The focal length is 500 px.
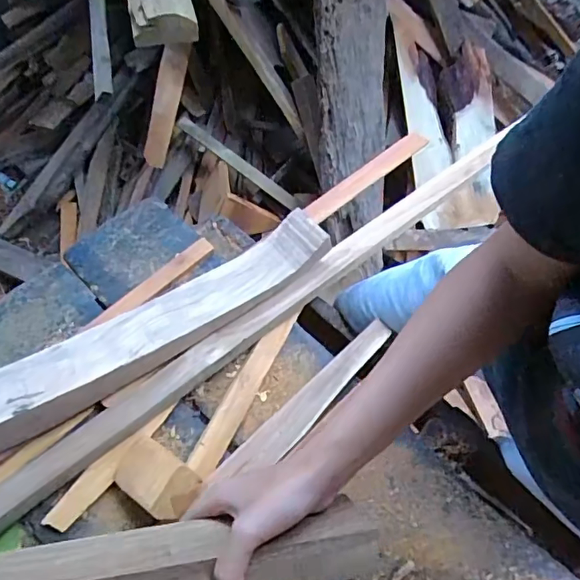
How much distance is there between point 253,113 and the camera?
1352 millimetres

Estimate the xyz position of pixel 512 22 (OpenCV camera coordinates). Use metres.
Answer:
(0.677, -0.816, 1.557)

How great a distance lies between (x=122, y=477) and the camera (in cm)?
57.9

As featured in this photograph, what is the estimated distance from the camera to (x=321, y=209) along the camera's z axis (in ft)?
2.553

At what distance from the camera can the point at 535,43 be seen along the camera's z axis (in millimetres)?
1661

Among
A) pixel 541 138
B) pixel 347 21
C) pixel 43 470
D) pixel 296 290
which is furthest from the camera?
pixel 347 21

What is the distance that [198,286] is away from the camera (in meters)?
0.689

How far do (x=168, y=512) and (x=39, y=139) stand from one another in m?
1.212

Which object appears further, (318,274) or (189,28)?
(189,28)

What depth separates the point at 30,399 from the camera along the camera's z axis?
573 mm

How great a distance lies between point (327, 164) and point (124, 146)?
60.5 cm

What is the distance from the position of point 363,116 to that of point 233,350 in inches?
27.33

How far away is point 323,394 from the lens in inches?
25.28

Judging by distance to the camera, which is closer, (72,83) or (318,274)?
(318,274)

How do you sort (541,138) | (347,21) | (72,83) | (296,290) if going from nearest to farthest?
(541,138) → (296,290) → (347,21) → (72,83)

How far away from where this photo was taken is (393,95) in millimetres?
1179

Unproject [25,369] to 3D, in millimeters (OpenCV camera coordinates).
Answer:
(-322, 97, 599)

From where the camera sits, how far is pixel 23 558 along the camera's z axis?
0.348 metres

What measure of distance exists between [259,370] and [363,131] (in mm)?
686

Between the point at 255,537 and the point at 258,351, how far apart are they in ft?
1.157

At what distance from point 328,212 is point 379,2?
612 mm

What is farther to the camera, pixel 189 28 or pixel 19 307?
pixel 189 28

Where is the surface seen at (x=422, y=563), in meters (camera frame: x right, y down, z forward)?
(0.150, 0.310, 0.586)
